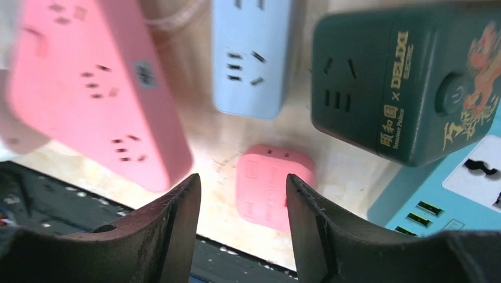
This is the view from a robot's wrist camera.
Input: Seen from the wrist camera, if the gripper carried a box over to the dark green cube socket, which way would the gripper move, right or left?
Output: Right
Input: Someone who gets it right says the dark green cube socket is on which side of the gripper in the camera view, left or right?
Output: Right
